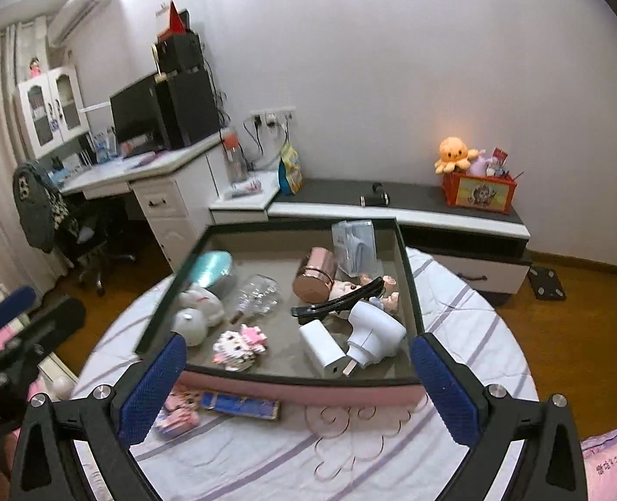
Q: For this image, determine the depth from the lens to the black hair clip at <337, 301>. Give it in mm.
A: 257
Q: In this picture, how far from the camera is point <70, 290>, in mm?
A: 1514
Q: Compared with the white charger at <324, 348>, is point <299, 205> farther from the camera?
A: yes
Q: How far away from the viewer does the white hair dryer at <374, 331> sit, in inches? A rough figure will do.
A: 9
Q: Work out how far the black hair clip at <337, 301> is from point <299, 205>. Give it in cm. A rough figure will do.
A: 96
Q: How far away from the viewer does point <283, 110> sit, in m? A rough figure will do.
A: 1.23
